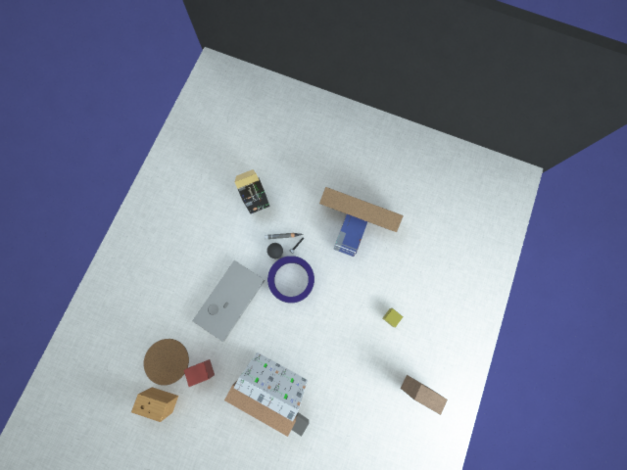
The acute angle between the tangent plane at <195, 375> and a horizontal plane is 0 deg.
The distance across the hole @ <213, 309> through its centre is 2.4 cm.
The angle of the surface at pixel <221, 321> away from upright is 90 deg.
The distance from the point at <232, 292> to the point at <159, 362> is 21.3 cm.
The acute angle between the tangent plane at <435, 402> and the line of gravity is 90 deg.
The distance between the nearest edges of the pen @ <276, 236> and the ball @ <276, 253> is 1.4 cm.
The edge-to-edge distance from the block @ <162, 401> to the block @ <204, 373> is 4.3 cm.
